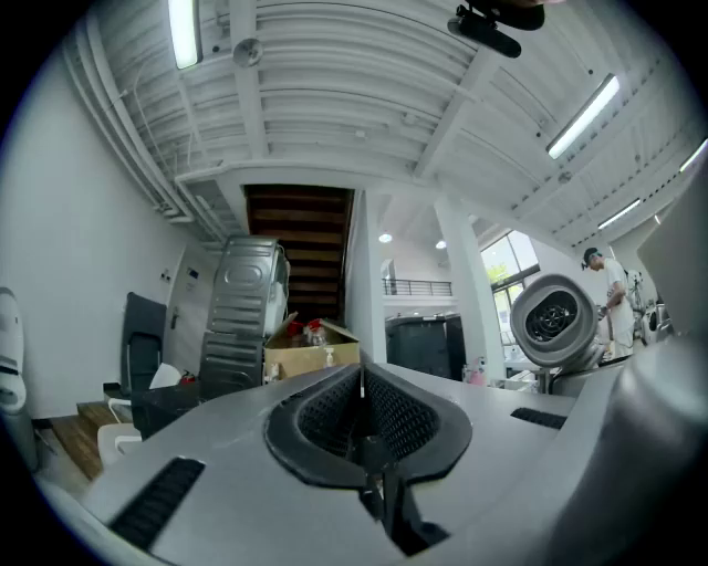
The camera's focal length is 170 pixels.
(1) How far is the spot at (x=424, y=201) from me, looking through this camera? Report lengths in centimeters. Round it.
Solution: around 186 centimeters
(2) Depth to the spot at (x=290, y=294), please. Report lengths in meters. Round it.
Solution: around 2.61 meters
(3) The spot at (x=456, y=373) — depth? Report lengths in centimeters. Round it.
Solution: around 133 centimeters
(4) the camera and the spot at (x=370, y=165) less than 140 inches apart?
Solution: yes
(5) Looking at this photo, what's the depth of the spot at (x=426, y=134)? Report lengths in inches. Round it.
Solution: around 50 inches
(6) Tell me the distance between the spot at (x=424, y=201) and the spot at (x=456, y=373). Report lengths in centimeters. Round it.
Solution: around 191 centimeters
